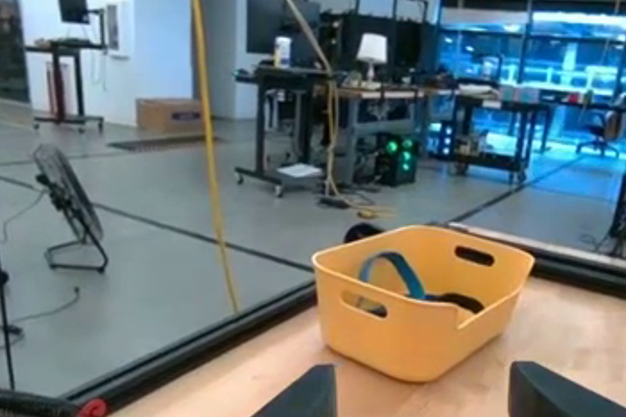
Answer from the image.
Do we move right or left to line up with the workstation @ (455, 391)?
[A] right [B] left
[A] right
Depth reading at the workstation @ (455, 391)?
[A] 309 mm [B] 139 mm [C] 207 mm [D] 462 mm
[D] 462 mm
Looking at the wrist camera feed, what's the up/down separation between the workstation @ (455, 391) and the gripper's pointing line?
[A] down: 186 mm [B] up: 186 mm
[A] down: 186 mm
